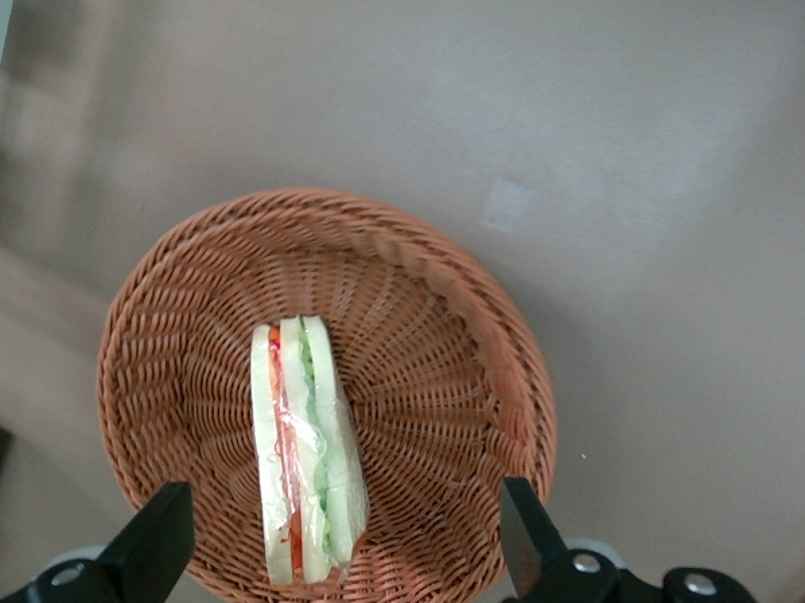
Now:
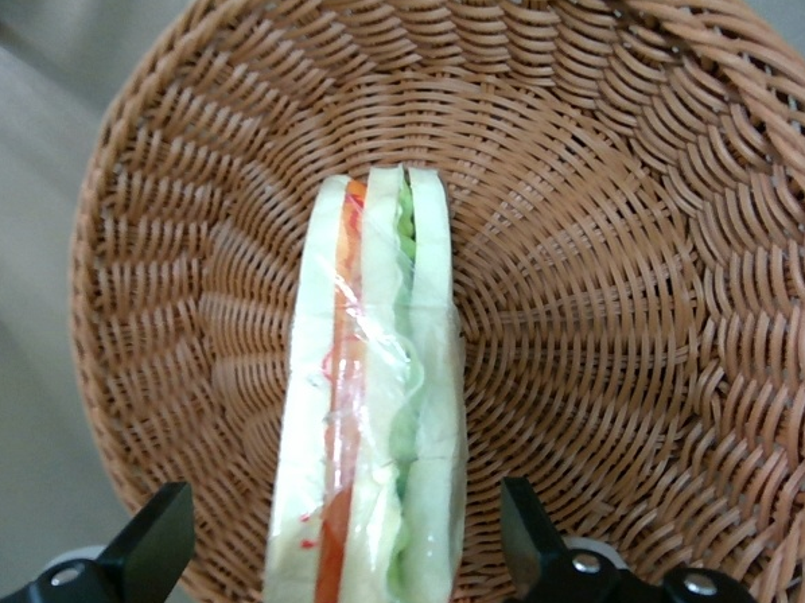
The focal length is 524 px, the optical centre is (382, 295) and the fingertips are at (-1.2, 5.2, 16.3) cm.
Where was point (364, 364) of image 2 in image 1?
[295, 443]
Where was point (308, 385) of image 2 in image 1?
[268, 462]
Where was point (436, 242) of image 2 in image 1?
[325, 363]
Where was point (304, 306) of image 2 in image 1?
[258, 416]
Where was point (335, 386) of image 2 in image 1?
[283, 459]
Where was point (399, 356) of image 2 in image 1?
[312, 437]
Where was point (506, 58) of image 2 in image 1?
[348, 244]
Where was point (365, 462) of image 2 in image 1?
[304, 495]
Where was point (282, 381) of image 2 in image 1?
[249, 448]
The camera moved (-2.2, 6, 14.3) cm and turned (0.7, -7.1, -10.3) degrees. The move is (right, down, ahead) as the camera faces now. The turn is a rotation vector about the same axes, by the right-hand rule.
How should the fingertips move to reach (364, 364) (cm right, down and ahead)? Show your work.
Same point in image 1: (295, 443)
Lens distortion: small
Corrected for the turn = (295, 443) rotated by (-0.7, 7.1, 10.3) degrees = (335, 436)
Parallax in y = 436 - 364 = 72 px
Pixels from centre = 436 - 295 = 141 px
Depth = (focal length · move down - pixels from centre · move ahead) / parallax = (524 · 6 - 141 · 14.3) / 72 = (3144 - 2016.3) / 72 = 1127.7 / 72 = 15.7 cm
Right of the camera = (x - centre x) · depth / focal length = (364 - 382) · 15.7 / 524 = -0.5 cm
Down from the camera = (y - centre y) · depth / focal length = (364 - 295) · 15.7 / 524 = 2.1 cm
Offset = (right, down, depth) - fingertips = (-0.5, 2.1, 15.7) - (-1.2, 5.2, 16.3) = (0.7, -3.1, -0.6) cm
Between the fingers? no
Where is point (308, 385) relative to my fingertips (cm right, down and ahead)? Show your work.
Same point in image 1: (268, 462)
Lens distortion: small
Corrected for the turn = (268, 462) rotated by (-0.7, 7.1, 10.3) degrees = (306, 448)
Parallax in y = 448 - 385 = 63 px
Pixels from centre = 448 - 295 = 153 px
Depth = (focal length · move down - pixels from centre · move ahead) / parallax = (524 · 6 - 153 · 14.3) / 63 = (3144 - 2187.9) / 63 = 956.1 / 63 = 15.2 cm
Right of the camera = (x - centre x) · depth / focal length = (308 - 382) · 15.2 / 524 = -2.1 cm
Down from the camera = (y - centre y) · depth / focal length = (385 - 295) · 15.2 / 524 = 2.6 cm
Offset = (right, down, depth) - fingertips = (-2.1, 2.6, 15.2) - (-1.2, 5.2, 16.3) = (-0.9, -2.6, -1.1) cm
Between the fingers? no
